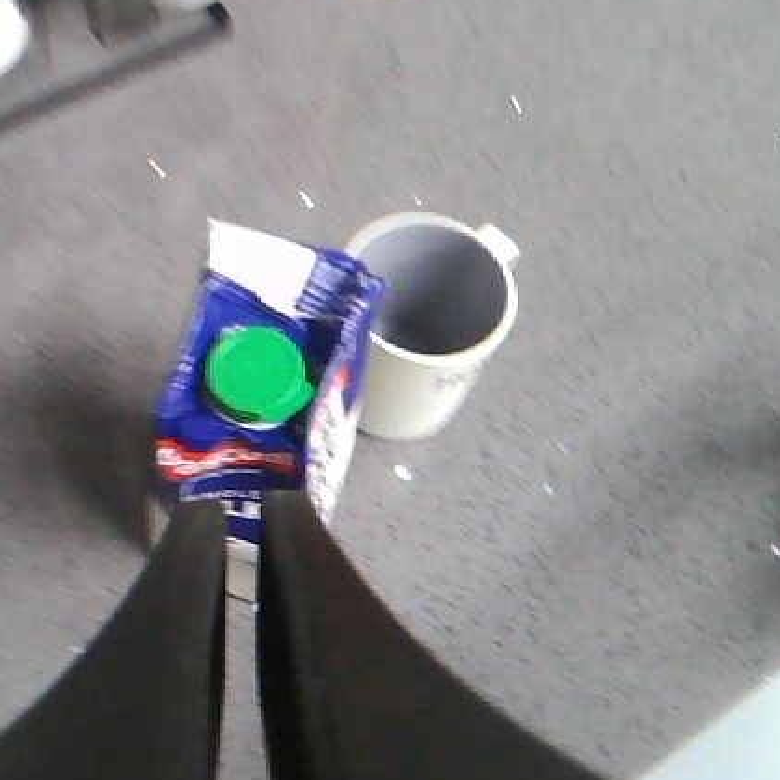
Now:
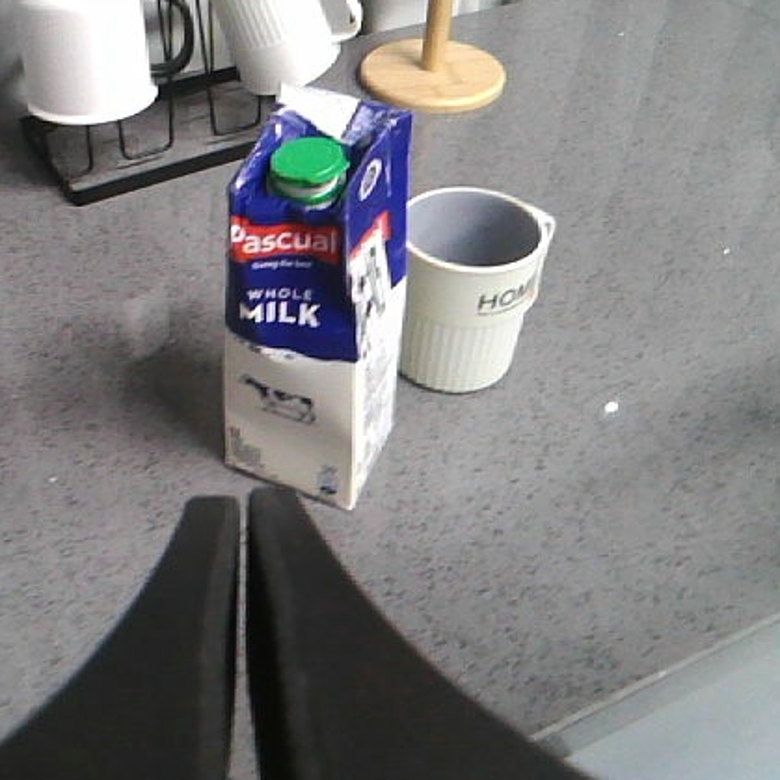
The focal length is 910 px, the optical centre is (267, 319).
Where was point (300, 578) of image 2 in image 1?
on the gripper
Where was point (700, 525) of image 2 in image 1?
[650, 600]
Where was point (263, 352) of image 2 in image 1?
hidden
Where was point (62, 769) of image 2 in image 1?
on the gripper
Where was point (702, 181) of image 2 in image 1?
[666, 105]
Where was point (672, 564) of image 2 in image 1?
[622, 653]
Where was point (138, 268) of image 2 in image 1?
[23, 267]
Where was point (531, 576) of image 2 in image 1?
[483, 679]
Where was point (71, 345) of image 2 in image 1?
out of view
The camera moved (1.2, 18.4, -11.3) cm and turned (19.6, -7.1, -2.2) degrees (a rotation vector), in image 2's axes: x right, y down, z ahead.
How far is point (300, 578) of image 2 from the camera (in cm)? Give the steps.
In image 1: it moves with the camera, so can't triangulate
Estimated depth ≈ 9.1 cm
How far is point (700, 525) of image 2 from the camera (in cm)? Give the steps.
In image 1: (650, 600)
Lens distortion: small
Corrected for the turn = (650, 600) rotated by (-19.6, 7.1, 2.2) degrees = (868, 1061)
Parallax in y = 1061 - 525 = 536 px
Pixels from centre = 1061 - 319 = 742 px
Depth = (focal length × move down - pixels from centre × move ahead) / parallax = (910 × 18.4 - 742 × (-11.3)) / 536 = (16744 - (-8384.6)) / 536 = 25128.6 / 536 = 46.9 cm
